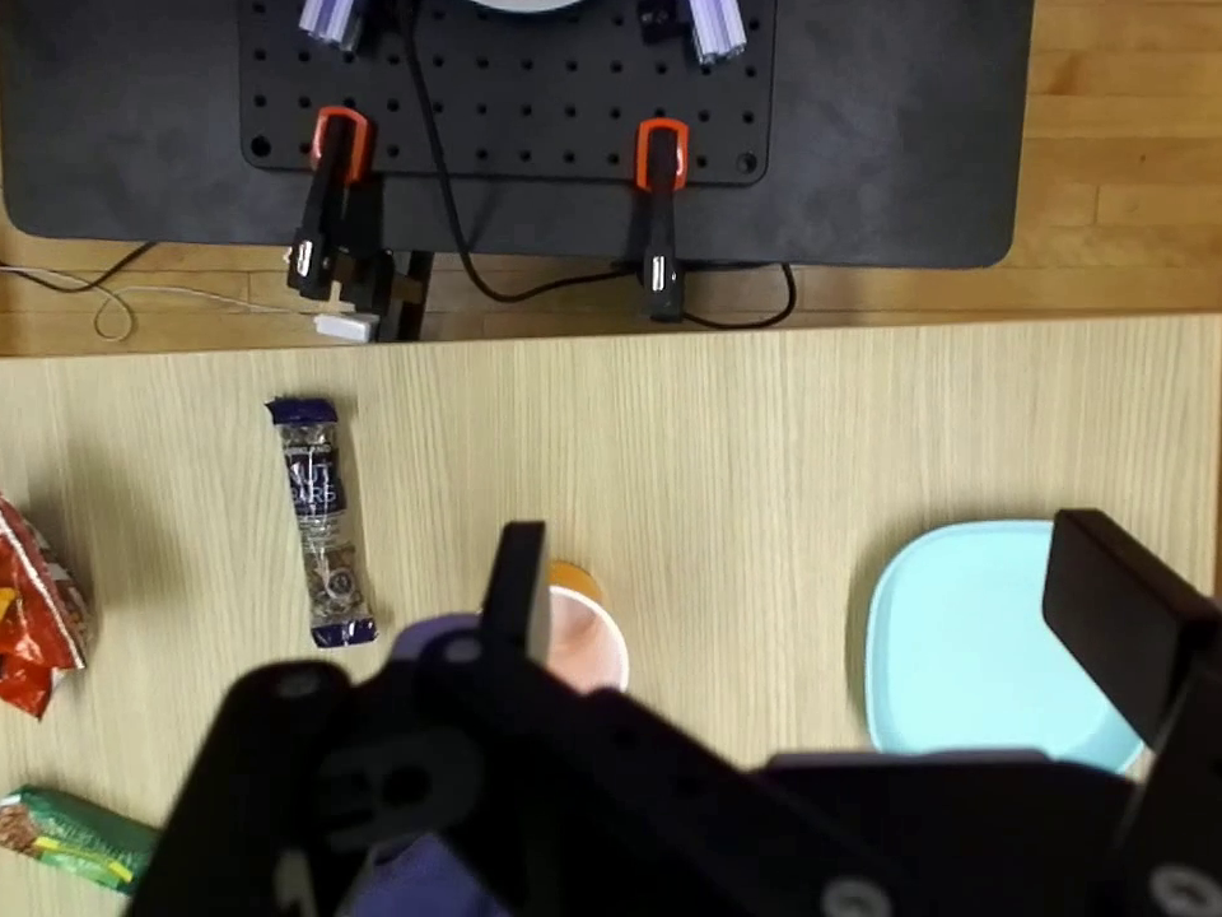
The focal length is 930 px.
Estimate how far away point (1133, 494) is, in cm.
60.4
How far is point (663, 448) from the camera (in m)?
0.603
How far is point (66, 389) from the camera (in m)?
0.597
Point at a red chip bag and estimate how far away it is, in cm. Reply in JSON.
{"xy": [7, 592], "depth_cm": 54.0}
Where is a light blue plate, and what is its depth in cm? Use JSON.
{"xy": [961, 636], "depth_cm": 61.6}
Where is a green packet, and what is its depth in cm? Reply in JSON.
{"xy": [77, 833], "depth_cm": 60.9}
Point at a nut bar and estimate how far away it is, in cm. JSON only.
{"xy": [318, 522], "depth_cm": 58.4}
